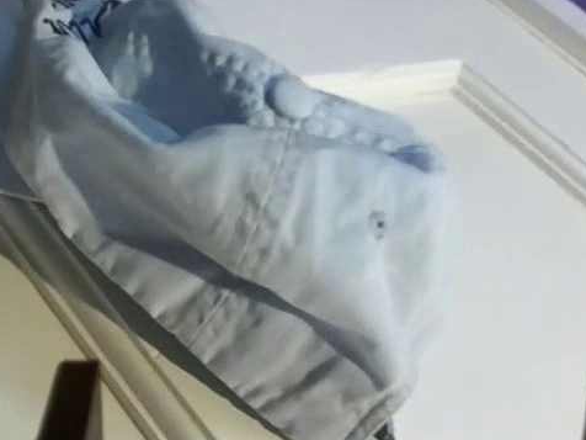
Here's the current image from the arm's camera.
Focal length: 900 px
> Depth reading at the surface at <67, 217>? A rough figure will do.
30 centimeters
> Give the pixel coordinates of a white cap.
<241, 197>
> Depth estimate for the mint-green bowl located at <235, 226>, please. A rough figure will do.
no mint-green bowl visible
